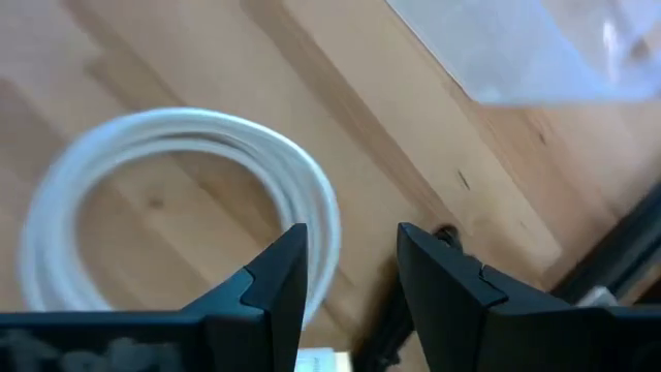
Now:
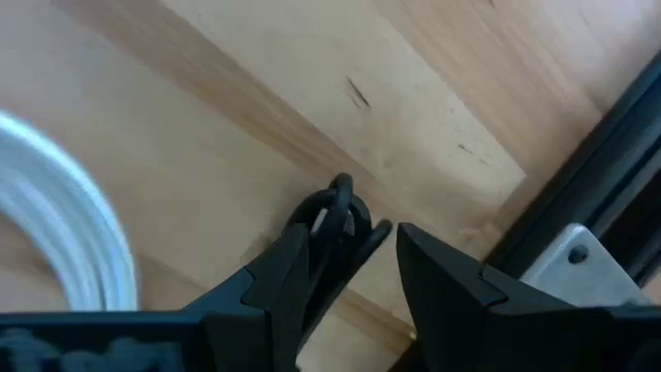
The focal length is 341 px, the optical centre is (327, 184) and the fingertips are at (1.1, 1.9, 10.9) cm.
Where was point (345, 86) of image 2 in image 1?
[456, 173]
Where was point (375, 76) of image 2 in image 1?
[473, 171]
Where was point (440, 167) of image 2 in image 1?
[507, 234]
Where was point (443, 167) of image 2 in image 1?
[509, 235]
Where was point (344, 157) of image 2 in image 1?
[450, 215]
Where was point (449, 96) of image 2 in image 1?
[516, 191]
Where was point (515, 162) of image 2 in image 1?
[556, 242]
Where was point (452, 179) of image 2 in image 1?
[514, 243]
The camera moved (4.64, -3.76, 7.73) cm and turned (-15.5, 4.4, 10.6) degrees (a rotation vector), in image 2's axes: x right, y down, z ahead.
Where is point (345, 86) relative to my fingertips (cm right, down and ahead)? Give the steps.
Match in image 1: (456, 173)
Lens distortion: small
Without the rotation = (456, 173) rotated by (15.5, -4.4, -10.6) degrees = (420, 57)
Parallax in x = 420 - 345 = 75 px
Pixels from centre = 420 - 327 = 93 px
Depth = (focal length · move right - pixels from centre · move ahead) / parallax = (341 · 4.64 - 93 · 7.73) / 75 = (1582.24 - 718.89) / 75 = 863.35 / 75 = 11.5 cm
Right of the camera = (x - centre x) · depth / focal length = (345 - 327) · 11.5 / 341 = 0.6 cm
Down from the camera = (y - centre y) · depth / focal length = (86 - 184) · 11.5 / 341 = -3.3 cm
From the fingertips = (right, down, depth) - fingertips = (0.6, -3.3, 11.5) - (1.1, 1.9, 10.9) = (-0.5, -5.2, 0.6) cm
Would the fingertips close on that exact spot? no
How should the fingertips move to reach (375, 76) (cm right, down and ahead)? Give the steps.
Match in image 1: (473, 171)
Lens distortion: small
Without the rotation = (473, 171) rotated by (15.5, -4.4, -10.6) degrees = (437, 52)
Parallax in x = 437 - 375 = 62 px
Pixels from centre = 437 - 327 = 110 px
Depth = (focal length · move right - pixels from centre · move ahead) / parallax = (341 · 4.64 - 110 · 7.73) / 62 = (1582.24 - 850.3) / 62 = 731.94 / 62 = 11.8 cm
Right of the camera = (x - centre x) · depth / focal length = (375 - 327) · 11.8 / 341 = 1.7 cm
Down from the camera = (y - centre y) · depth / focal length = (76 - 184) · 11.8 / 341 = -3.7 cm
From the fingertips = (right, down, depth) - fingertips = (1.7, -3.7, 11.8) - (1.1, 1.9, 10.9) = (0.6, -5.6, 0.9) cm
Would the fingertips close on that exact spot? no
